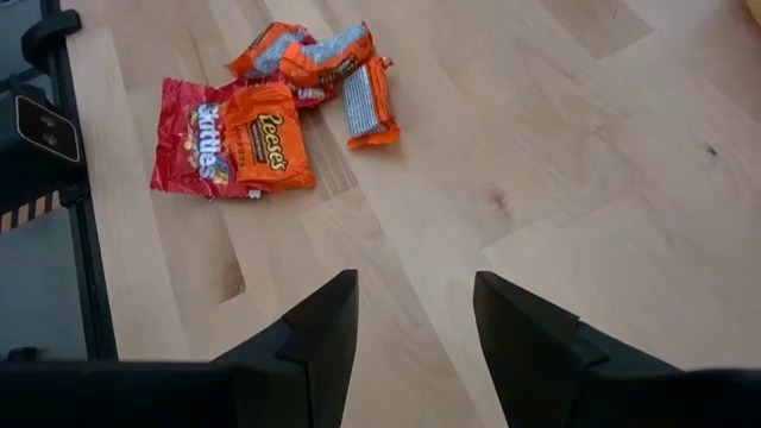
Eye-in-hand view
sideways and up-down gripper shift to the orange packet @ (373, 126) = left: 18 mm, then up: 22 mm
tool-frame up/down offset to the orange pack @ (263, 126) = up: 22 mm
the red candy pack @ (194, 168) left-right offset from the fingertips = left: 138 mm
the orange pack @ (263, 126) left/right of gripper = left
